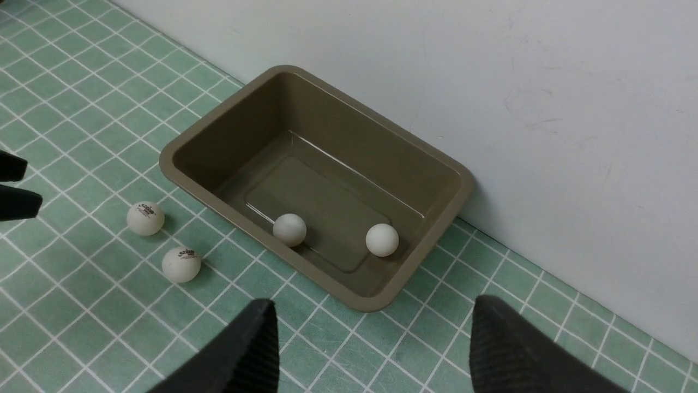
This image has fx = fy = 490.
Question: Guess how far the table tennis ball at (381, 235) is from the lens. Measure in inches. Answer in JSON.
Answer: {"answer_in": 23.0}

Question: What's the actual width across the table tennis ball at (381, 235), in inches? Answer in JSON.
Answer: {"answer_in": 1.5}

